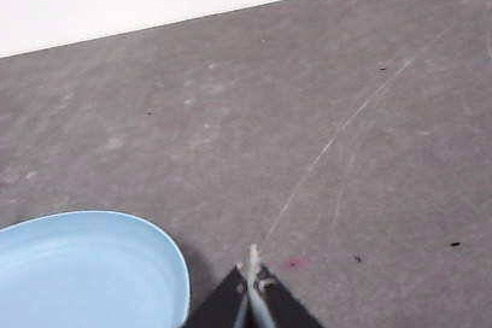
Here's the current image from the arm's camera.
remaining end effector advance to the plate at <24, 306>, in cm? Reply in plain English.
The remaining forward travel before the fingers are even with the plate at <24, 306> is 15.6 cm.
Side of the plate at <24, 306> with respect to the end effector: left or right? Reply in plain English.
With the gripper as reference, the plate at <24, 306> sits to the left.
